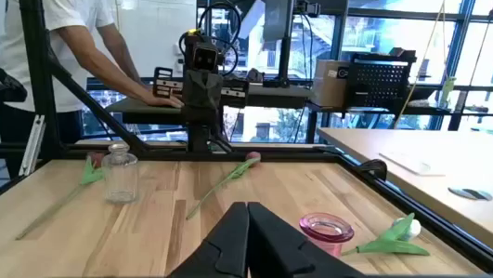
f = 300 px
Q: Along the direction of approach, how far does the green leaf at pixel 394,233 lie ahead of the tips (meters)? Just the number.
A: 0.262
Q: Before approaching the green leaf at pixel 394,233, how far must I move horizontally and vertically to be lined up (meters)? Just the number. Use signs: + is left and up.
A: [-0.232, -0.185]
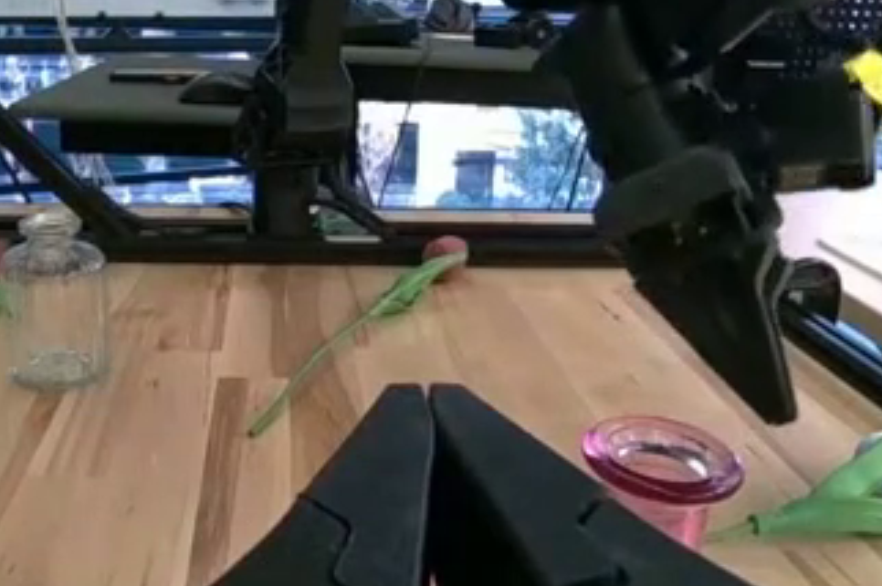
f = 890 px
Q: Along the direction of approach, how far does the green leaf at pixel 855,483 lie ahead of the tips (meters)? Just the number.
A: 0.261
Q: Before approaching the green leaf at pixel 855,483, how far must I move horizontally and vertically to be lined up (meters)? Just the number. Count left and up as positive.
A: [-0.229, -0.187]
